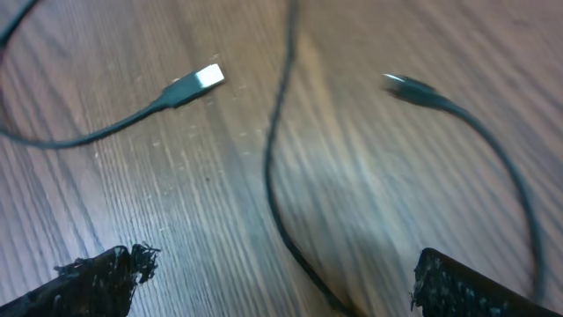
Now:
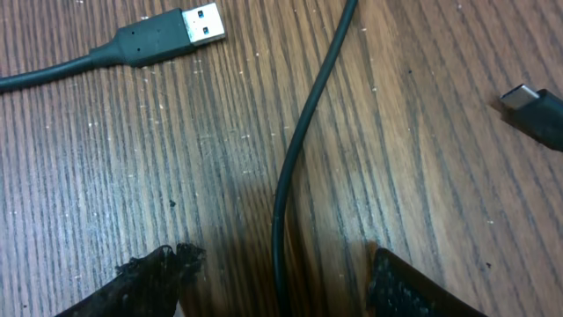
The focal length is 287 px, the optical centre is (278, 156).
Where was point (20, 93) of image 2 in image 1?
[114, 134]
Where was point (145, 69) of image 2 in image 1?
[181, 107]
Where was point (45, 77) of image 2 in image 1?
[127, 123]
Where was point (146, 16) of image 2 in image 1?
[177, 78]
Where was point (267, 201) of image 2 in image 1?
[261, 168]
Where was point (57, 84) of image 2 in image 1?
[134, 125]
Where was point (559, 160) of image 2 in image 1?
[429, 113]
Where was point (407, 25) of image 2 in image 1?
[326, 53]
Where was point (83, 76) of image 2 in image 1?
[147, 118]
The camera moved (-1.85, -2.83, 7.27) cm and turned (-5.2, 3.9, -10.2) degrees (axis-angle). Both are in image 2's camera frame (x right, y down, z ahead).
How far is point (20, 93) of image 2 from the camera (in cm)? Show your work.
In image 1: (114, 134)
Lens distortion: small
Corrected for the turn = (114, 134) rotated by (5.2, -3.9, 10.2) degrees = (93, 74)
Parallax in x = 93 − 20 = 73 px
Pixels from centre = 93 − 278 = -185 px
Depth = (focal length × move right − pixels from centre × move ahead) / parallax = (287 × (-1.85) − (-185) × 7.27) / 73 = (-530.95 − (-1344.95)) / 73 = 814 / 73 = 11.2 cm
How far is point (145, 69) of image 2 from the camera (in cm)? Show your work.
In image 1: (181, 107)
Lens distortion: small
Corrected for the turn = (181, 107) rotated by (5.2, -3.9, 10.2) degrees = (169, 59)
Parallax in x = 169 − 145 = 24 px
Pixels from centre = 169 − 278 = -109 px
Depth = (focal length × move right − pixels from centre × move ahead) / parallax = (287 × (-1.85) − (-109) × 7.27) / 24 = (-530.95 − (-792.43)) / 24 = 261.48 / 24 = 10.9 cm
